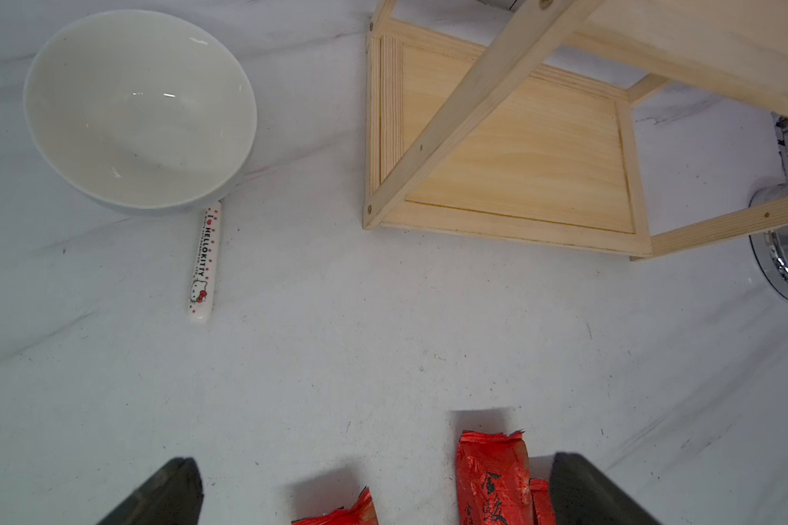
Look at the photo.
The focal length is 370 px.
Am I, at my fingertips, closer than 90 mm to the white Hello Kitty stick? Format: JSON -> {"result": false}
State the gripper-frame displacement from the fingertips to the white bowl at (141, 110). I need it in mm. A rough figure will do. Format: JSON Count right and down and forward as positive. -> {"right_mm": -156, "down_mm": -57, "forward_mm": 214}
